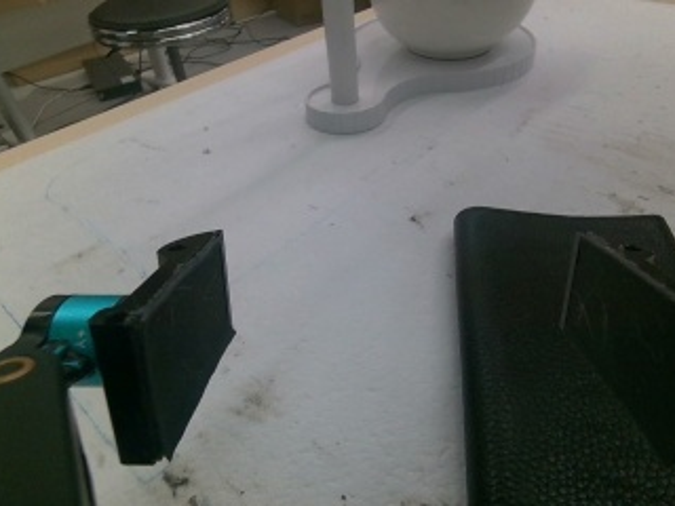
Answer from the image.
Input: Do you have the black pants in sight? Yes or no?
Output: No.
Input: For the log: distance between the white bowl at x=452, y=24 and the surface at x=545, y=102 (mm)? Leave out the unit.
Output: 91
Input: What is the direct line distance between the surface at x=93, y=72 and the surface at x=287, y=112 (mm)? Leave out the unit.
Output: 2022
